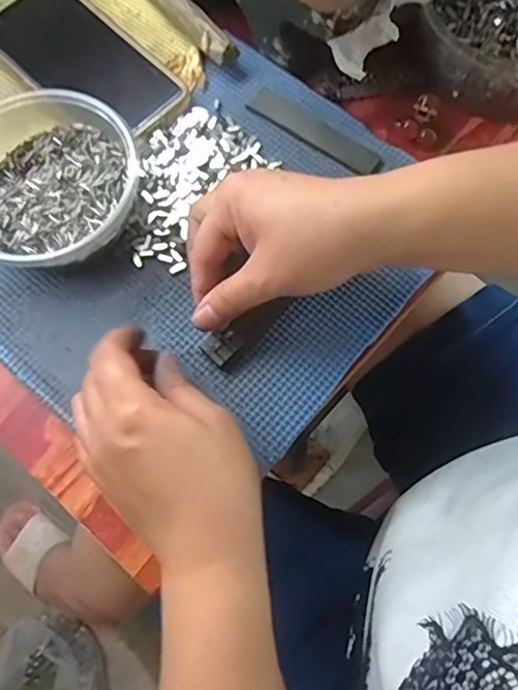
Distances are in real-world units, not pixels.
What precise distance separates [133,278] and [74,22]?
20.4 cm

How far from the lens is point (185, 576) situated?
26.2 centimetres

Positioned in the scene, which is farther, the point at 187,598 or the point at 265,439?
the point at 265,439

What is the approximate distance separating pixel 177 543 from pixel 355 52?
330 mm

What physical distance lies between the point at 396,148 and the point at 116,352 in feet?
0.778

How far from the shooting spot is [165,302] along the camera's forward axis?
362 mm

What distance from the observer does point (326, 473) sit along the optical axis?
1068mm

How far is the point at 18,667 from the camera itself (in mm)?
867

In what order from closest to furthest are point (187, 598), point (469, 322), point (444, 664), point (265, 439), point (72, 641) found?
point (444, 664), point (187, 598), point (265, 439), point (469, 322), point (72, 641)

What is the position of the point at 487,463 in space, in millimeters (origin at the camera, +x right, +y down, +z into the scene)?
(159, 82, 391)

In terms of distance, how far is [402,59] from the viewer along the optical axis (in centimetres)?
41.0

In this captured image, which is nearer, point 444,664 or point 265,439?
point 444,664

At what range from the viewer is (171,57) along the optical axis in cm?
42.5

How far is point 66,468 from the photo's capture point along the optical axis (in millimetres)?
344

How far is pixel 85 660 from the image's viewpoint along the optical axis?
861mm

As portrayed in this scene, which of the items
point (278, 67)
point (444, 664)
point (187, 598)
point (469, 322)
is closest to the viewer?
point (444, 664)

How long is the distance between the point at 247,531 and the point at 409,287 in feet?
0.574

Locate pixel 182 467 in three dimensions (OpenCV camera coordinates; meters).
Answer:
(-0.035, 0.056, 0.261)

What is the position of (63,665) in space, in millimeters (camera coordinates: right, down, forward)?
(-282, 465, 827)

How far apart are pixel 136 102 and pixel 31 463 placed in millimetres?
247

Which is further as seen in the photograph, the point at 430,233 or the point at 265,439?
the point at 265,439

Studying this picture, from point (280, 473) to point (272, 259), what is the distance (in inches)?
31.91

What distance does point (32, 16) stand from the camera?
0.436m
